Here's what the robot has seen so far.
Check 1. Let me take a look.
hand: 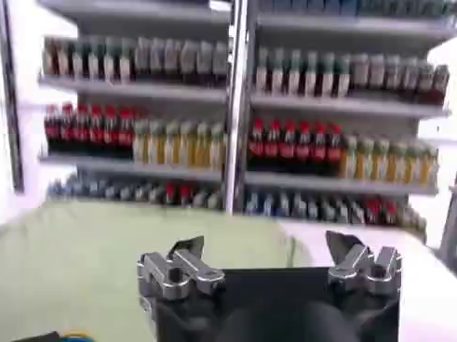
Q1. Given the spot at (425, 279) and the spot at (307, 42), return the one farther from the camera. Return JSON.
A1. {"value": "spot at (307, 42)"}

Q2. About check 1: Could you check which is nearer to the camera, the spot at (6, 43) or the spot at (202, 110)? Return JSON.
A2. {"value": "spot at (202, 110)"}

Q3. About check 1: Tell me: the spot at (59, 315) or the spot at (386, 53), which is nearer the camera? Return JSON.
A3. {"value": "spot at (59, 315)"}

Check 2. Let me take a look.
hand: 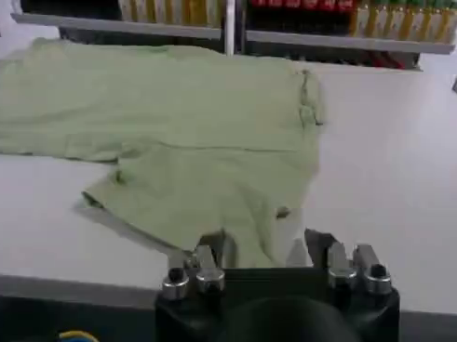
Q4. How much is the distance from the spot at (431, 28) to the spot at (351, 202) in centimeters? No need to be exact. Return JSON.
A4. {"value_cm": 132}

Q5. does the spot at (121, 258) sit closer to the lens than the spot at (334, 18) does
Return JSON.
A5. {"value": true}

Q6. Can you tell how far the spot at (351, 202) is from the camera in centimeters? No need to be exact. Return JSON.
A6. {"value_cm": 29}

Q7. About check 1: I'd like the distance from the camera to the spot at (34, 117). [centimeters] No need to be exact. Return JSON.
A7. {"value_cm": 223}

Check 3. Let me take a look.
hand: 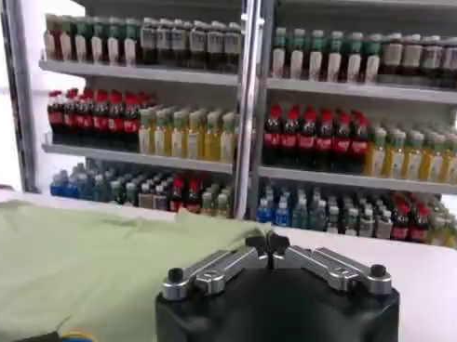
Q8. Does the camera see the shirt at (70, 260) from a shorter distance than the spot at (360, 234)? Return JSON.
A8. {"value": true}

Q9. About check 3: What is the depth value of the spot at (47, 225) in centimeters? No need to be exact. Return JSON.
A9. {"value_cm": 55}

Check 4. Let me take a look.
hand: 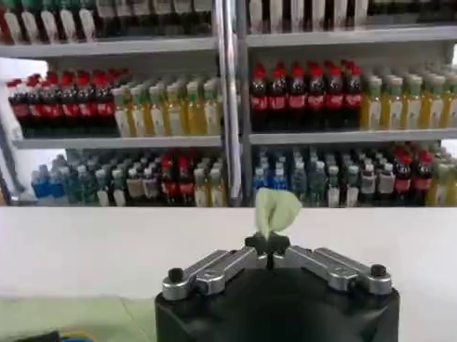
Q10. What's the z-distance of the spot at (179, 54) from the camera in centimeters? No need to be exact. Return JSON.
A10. {"value_cm": 144}

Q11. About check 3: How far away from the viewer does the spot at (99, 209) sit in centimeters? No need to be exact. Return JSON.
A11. {"value_cm": 63}

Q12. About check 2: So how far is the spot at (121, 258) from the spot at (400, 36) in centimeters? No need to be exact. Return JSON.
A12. {"value_cm": 140}

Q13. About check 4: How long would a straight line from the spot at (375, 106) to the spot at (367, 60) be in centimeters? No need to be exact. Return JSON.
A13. {"value_cm": 35}

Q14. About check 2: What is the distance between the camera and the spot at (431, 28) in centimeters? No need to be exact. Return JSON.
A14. {"value_cm": 120}

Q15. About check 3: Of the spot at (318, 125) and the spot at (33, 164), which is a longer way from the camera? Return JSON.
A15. {"value": "spot at (33, 164)"}

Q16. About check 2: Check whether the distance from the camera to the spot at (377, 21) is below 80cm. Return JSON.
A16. {"value": false}

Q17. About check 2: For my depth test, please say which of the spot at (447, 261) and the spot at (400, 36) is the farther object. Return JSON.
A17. {"value": "spot at (400, 36)"}

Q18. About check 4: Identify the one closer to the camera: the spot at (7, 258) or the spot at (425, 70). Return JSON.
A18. {"value": "spot at (7, 258)"}

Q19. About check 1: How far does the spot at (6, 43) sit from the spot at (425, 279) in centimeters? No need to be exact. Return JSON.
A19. {"value_cm": 254}

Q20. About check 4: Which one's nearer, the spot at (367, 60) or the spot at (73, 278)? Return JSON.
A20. {"value": "spot at (73, 278)"}

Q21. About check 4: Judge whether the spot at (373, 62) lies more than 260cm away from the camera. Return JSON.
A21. {"value": false}

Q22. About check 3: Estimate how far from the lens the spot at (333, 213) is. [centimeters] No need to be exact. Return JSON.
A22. {"value_cm": 126}

